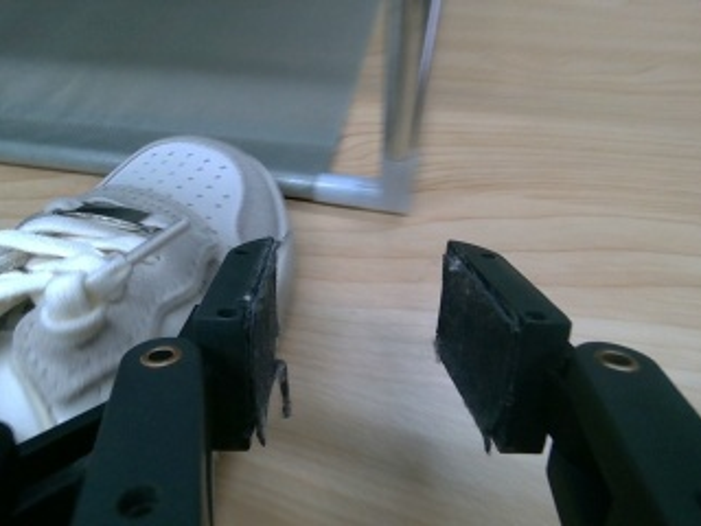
Q1. Is the spot at x=557, y=384 in excess of 3 centimeters from the lens?
A1. yes

Q2. Give me the direct distance from the spot at x=693, y=364 to the spot at x=559, y=139. Give it in cm.
A2. approx 10 centimeters

Q3. Depth check: is the spot at x=1, y=176 in front of the spot at x=412, y=77 from the camera's point of view?
A3. no

Q4. What's the distance to the spot at x=667, y=152 from the camera position? Give it in cm.
A4. Approximately 20 centimeters.

Q5. Assess if the spot at x=539, y=104 is at a larger distance from the camera than the spot at x=693, y=364.
A5. yes

Q6. Length of the straight line joining the spot at x=412, y=77 and the spot at x=557, y=384? Give it in cm.
A6. roughly 10 centimeters

Q7. What's the distance to the spot at x=559, y=139 from the camera position? Give it in cm.
A7. Estimated at 20 centimeters.

Q8. what's the real distance the spot at x=667, y=152 to the spot at x=539, y=104
Give it in cm.
A8. About 5 centimeters apart.

